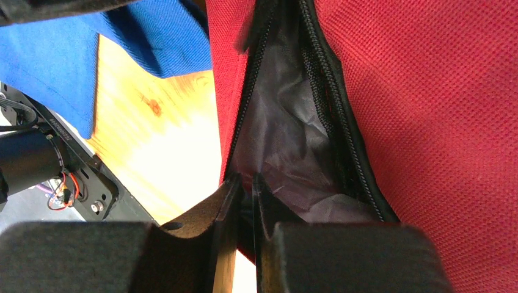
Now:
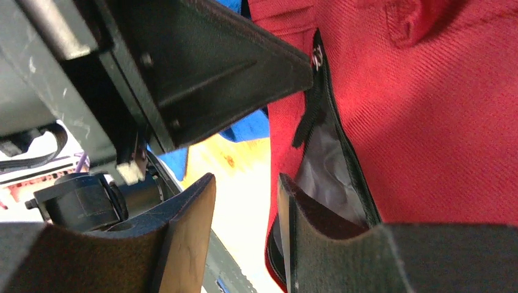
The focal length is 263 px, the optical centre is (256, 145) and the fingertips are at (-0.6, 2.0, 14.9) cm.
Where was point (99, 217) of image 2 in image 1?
out of view
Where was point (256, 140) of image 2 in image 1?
[190, 76]
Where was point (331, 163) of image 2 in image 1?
[288, 97]
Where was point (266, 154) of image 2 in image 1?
[206, 100]
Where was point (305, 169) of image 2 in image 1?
[255, 107]
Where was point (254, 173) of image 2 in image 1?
[193, 127]
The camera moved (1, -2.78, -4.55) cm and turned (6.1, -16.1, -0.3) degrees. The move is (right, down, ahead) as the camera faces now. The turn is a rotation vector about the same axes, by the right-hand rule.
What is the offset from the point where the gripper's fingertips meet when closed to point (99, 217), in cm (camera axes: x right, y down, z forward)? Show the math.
In image 1: out of view, so can't triangulate
Estimated depth: about 31.0 cm
Right of the camera: about -18.7 cm
Down from the camera: about 8.6 cm
From the fingertips = (right, down, depth) - fingertips = (-18.7, 8.6, 31.0) - (-0.6, 2.0, 14.9) = (-18.1, 6.6, 16.1) cm
Between the fingers? no
